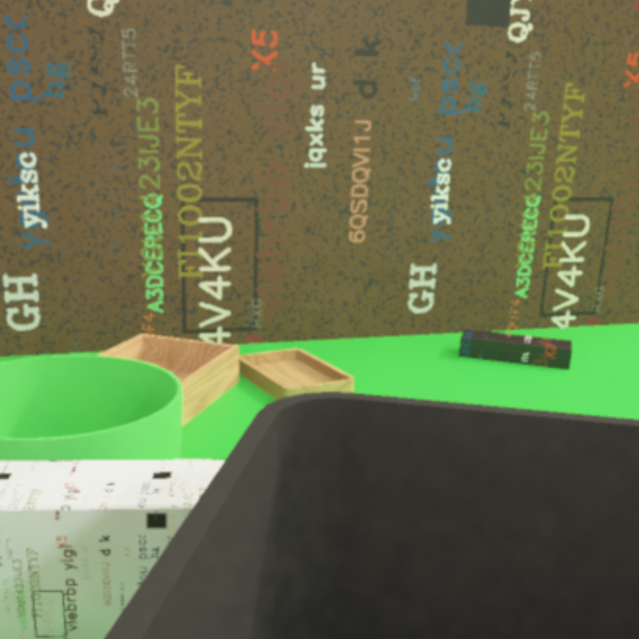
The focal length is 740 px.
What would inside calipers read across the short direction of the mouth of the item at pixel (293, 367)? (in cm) 4.7
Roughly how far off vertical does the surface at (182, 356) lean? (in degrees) 0
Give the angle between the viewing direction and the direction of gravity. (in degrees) 76
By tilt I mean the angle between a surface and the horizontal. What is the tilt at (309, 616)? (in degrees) 90
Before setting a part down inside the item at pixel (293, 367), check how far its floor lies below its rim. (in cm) 0.8
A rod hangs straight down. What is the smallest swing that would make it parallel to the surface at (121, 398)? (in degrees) 3
